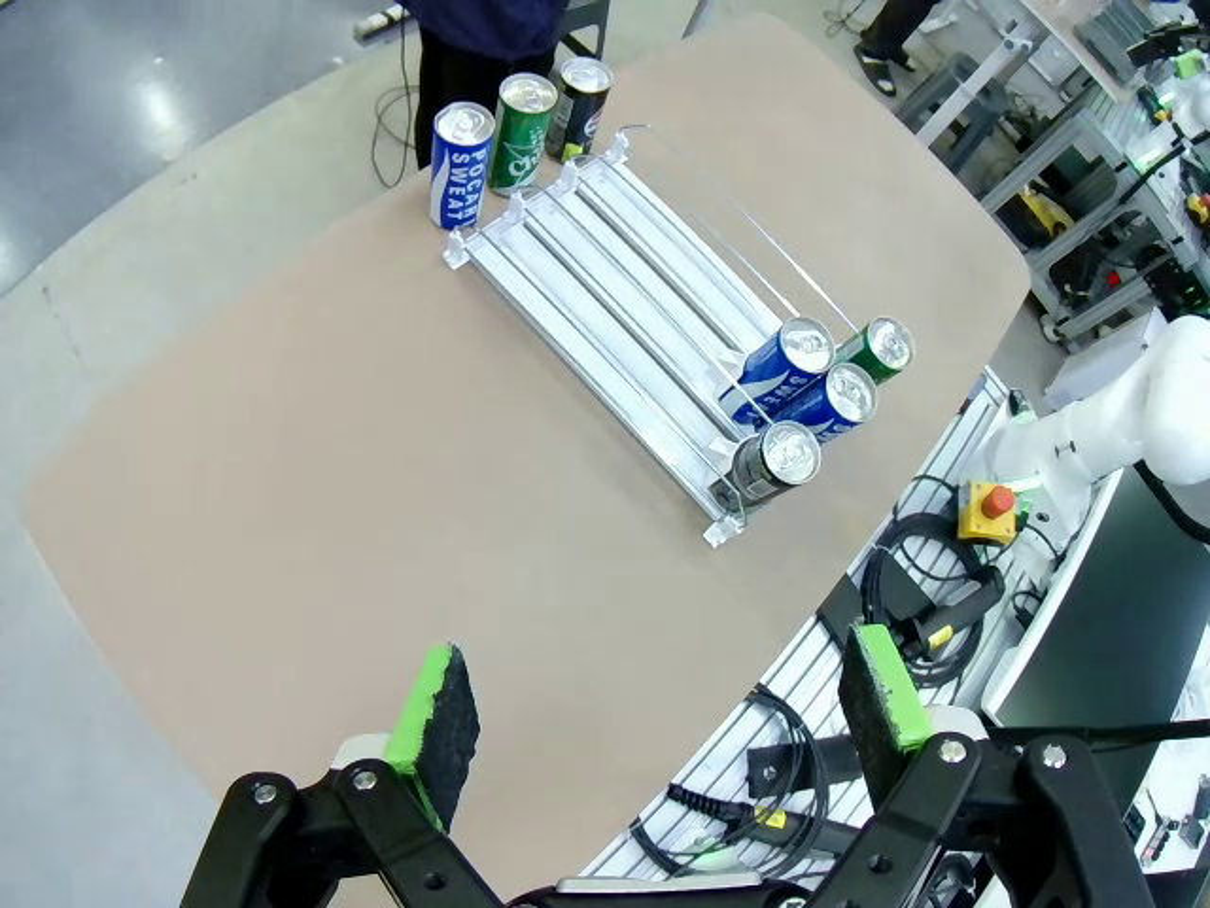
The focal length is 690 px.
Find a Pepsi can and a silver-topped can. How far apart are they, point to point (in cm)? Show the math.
Pepsi can: at (800, 350), depth ≈ 53.3 cm
Silver-topped can: at (779, 458), depth ≈ 52.2 cm
Difference across the image ≈ 9.0 cm
Depth difference = 53.3 - 52.2 = 1.1 cm
Total distance = √(difference across the image² + depth difference²) = √(9.0² + 1.1²) = 9.1 cm
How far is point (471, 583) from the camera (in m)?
0.56
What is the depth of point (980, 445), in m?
0.94
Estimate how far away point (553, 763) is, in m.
0.54
